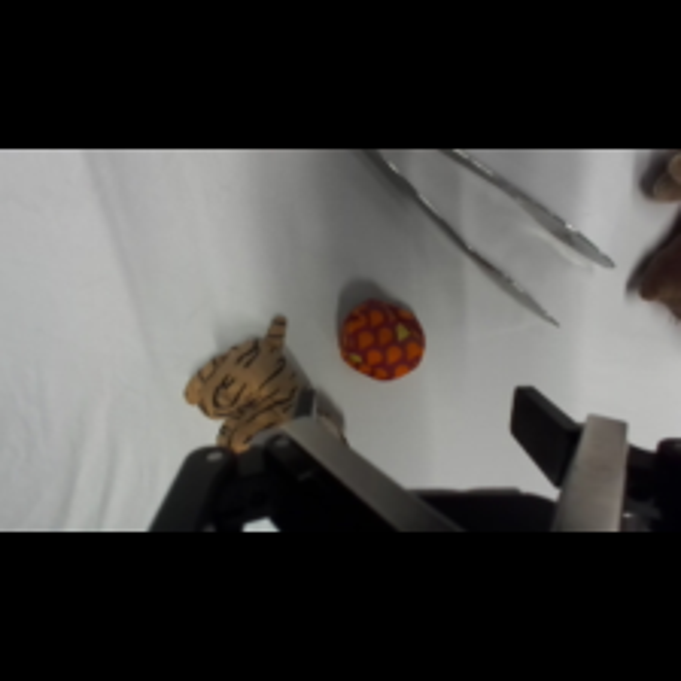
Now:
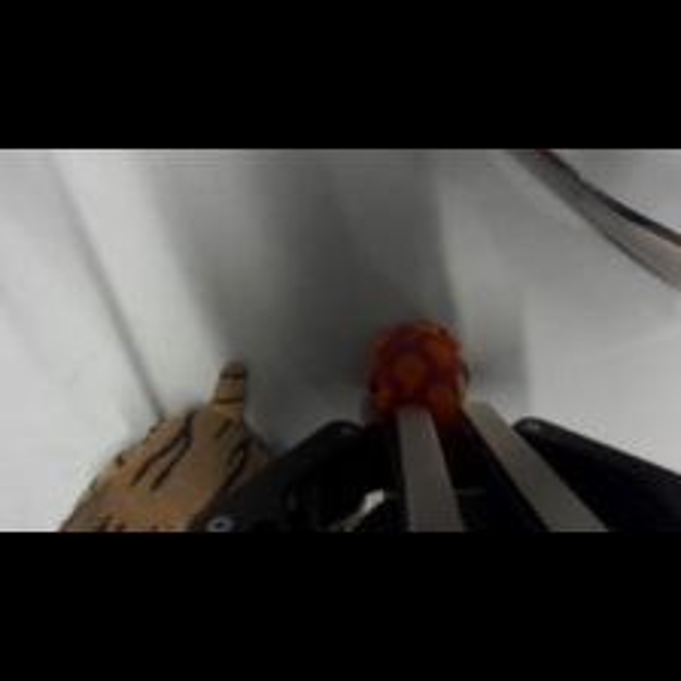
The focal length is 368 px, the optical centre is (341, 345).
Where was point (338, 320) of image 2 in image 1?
[338, 300]
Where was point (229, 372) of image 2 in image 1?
[276, 321]
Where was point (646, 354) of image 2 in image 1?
[503, 337]
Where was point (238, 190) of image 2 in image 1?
[293, 226]
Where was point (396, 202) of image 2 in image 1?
[374, 241]
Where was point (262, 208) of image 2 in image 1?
[305, 237]
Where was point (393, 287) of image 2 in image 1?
[369, 285]
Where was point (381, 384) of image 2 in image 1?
[354, 332]
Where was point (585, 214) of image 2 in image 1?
[473, 258]
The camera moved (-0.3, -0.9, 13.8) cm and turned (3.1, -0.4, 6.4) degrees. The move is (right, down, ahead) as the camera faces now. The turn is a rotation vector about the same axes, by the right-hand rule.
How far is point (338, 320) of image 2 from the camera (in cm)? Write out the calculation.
Match in image 1: (338, 300)
Lens distortion: small
Corrected for the turn = (338, 300) rotated by (-3.1, 0.4, -6.4) degrees = (337, 321)
Disparity in x = 337 - 338 = -1 px, too small to triangulate
Depth ~ 15.9 cm
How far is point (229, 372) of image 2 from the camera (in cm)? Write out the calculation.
Match in image 1: (276, 321)
Lens distortion: small
Corrected for the turn = (276, 321) rotated by (-3.1, 0.4, -6.4) degrees = (278, 348)
Disparity in x = 278 - 229 = 49 px
Pixels from centre = 278 - 341 = -63 px
Depth = (focal length * move right - pixels from centre * move ahead) / disparity = (368 * (-0.3) - (-63) * 13.8) / 49 = (-110.4 - (-869.4)) / 49 = 759 / 49 = 15.5 cm
